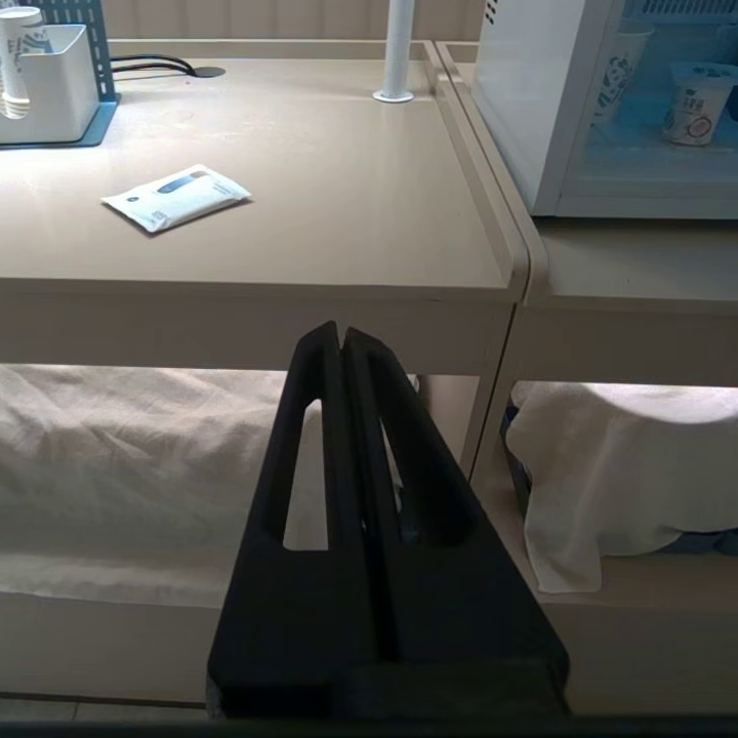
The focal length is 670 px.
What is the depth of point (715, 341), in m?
0.57
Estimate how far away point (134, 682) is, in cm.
108.6
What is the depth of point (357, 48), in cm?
106.2
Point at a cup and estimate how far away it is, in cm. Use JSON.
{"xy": [708, 80], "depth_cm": 60.4}
